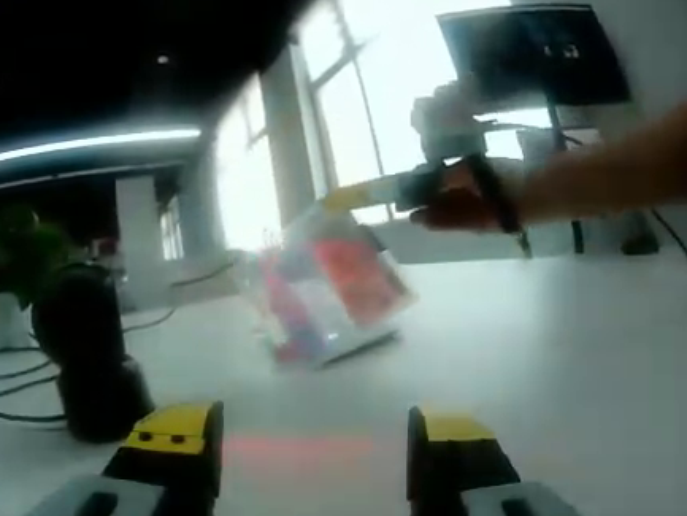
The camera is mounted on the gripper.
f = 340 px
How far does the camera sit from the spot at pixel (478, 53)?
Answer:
0.927 m
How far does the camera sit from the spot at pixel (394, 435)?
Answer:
0.217 m
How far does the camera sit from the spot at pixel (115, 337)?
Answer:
0.214 m
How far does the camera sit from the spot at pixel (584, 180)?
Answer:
0.240 m
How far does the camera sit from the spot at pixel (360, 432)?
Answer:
0.230 m
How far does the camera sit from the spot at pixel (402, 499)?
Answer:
0.144 m
